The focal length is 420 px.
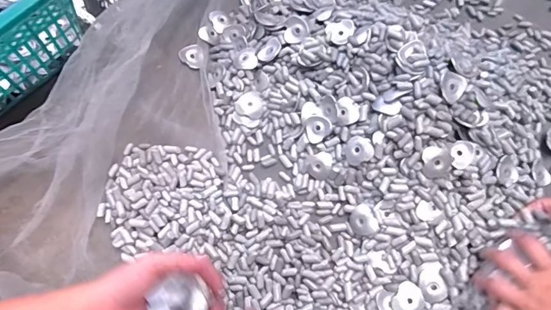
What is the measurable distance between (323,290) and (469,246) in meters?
0.17

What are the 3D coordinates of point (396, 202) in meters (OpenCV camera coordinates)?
(0.143, 0.056, 0.496)

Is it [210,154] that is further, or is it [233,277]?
[210,154]

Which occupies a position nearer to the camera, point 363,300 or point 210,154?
point 363,300

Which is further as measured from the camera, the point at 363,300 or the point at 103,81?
the point at 103,81

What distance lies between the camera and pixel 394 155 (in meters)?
0.50

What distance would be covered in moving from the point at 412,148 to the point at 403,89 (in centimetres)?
7.0

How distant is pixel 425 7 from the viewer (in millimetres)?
636

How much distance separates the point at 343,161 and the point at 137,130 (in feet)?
0.89

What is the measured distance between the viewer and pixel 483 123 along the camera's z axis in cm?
50.3

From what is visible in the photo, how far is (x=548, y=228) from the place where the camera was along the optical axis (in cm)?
45.2

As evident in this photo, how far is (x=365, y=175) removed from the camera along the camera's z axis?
515 mm

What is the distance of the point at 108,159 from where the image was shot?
1.756ft

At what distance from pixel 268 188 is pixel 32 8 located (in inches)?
13.28

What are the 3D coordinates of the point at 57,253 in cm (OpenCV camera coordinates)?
(-26.0, 11.8, 50.1)

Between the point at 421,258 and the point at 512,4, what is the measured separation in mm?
422

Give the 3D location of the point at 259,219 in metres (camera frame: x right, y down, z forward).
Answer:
(-0.020, 0.079, 0.512)

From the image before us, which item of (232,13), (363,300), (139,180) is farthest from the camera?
(232,13)

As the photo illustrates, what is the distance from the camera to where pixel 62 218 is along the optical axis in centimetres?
50.7

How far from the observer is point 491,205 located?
0.49 metres

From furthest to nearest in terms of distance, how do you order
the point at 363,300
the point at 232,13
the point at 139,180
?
the point at 232,13 → the point at 139,180 → the point at 363,300

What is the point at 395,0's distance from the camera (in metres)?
0.64

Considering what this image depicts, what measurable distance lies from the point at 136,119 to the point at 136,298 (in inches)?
9.97
